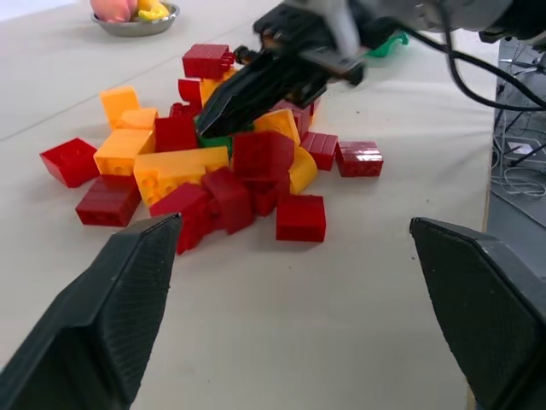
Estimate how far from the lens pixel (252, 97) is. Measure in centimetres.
23.0 centimeters
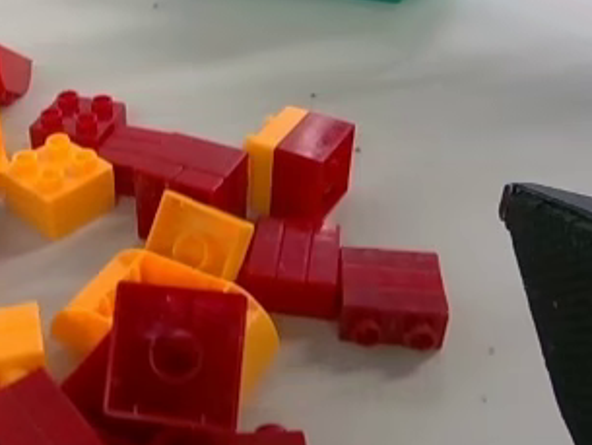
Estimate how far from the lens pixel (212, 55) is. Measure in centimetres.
41.6 centimeters
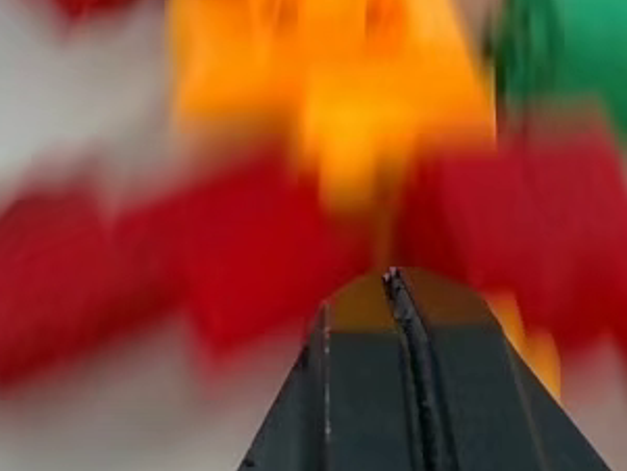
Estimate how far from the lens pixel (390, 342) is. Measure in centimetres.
7.2 centimeters
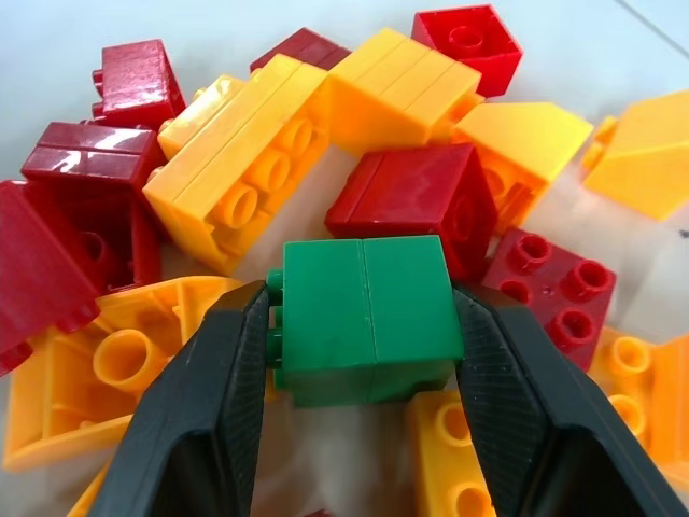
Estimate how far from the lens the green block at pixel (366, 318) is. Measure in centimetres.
8.6 centimeters
